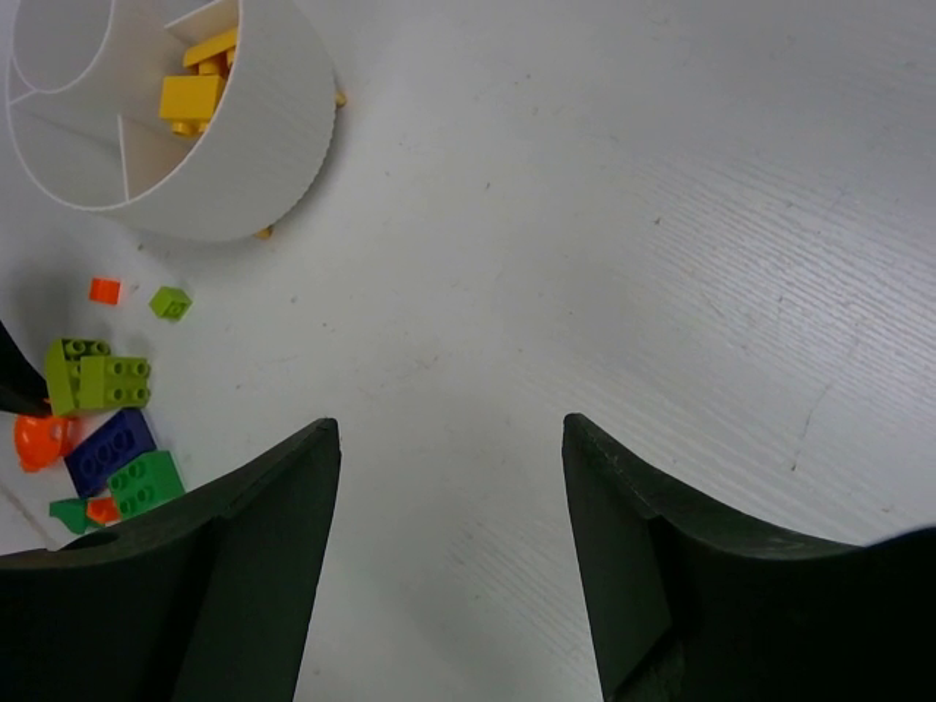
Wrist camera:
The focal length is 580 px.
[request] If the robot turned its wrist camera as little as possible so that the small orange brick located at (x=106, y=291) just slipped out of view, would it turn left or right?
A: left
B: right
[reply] B
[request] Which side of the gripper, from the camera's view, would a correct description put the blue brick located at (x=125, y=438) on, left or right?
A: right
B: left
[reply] B
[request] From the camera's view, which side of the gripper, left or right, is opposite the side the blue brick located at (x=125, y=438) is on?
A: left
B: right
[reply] B
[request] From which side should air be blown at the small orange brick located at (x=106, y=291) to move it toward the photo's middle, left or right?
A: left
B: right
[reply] A
